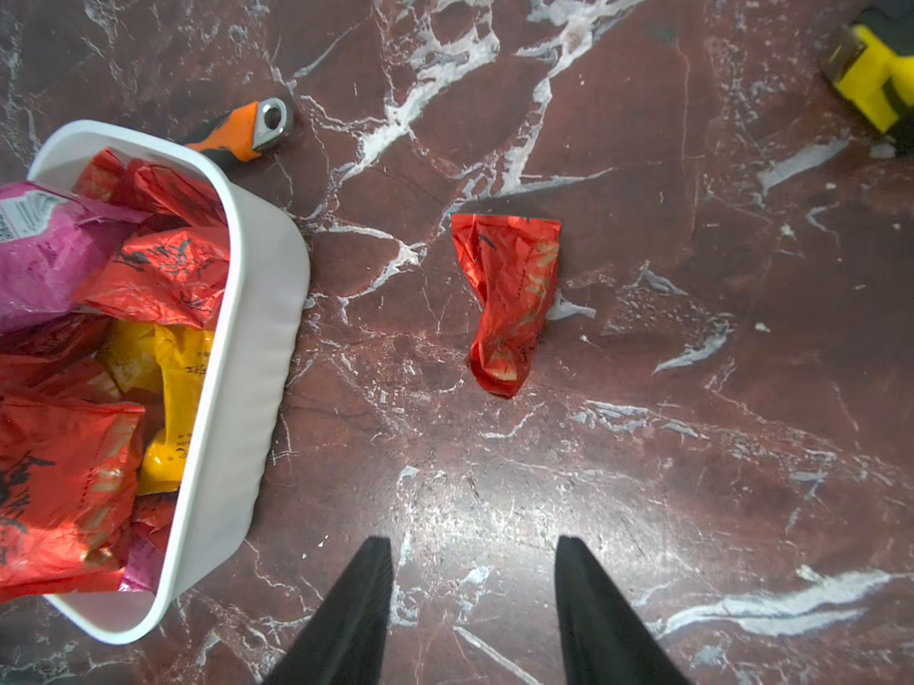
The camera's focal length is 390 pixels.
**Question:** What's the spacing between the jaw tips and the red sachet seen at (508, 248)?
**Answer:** Looks like 0.124 m.

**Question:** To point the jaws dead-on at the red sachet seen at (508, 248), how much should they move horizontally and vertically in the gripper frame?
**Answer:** You'd move 0.016 m right and 0.042 m up.

